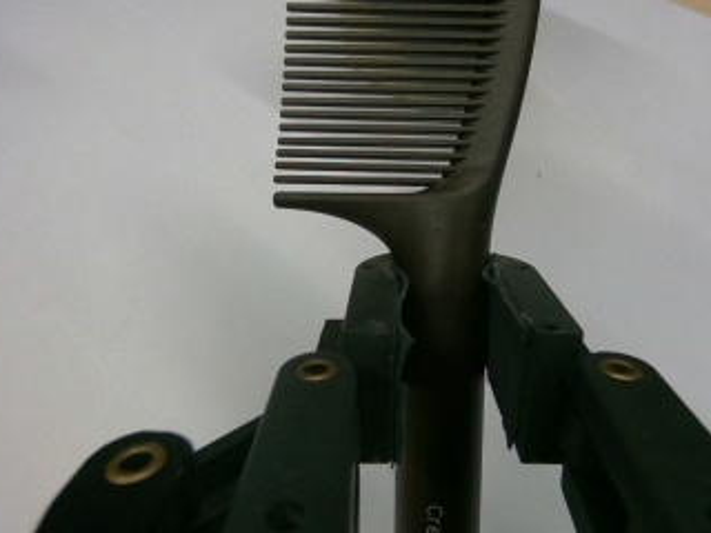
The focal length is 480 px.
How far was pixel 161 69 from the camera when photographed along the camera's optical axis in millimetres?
285

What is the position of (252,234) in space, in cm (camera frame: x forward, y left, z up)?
(22.3, 4.6, 1.5)

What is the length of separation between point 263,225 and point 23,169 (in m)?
0.126

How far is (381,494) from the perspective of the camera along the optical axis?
0.165 metres

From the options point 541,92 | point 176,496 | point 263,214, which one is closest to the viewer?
point 176,496

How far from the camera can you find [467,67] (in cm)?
8.2

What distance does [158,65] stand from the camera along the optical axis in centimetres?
28.7

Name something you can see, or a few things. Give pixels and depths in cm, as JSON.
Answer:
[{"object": "comb", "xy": [443, 200], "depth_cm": 8.1}]

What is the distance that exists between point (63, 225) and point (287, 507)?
22.7cm

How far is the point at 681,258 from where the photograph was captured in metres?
0.202

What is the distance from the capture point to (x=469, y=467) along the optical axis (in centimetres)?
8.7

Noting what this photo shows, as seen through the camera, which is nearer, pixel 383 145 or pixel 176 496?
pixel 176 496

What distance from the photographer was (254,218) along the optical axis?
227 mm

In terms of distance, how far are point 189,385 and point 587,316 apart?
16.0 cm

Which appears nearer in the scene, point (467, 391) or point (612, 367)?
point (612, 367)

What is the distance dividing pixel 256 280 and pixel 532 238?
0.123 metres

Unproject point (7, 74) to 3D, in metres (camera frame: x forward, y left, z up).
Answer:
(0.289, 0.194, 0.108)

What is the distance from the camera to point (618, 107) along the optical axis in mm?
250
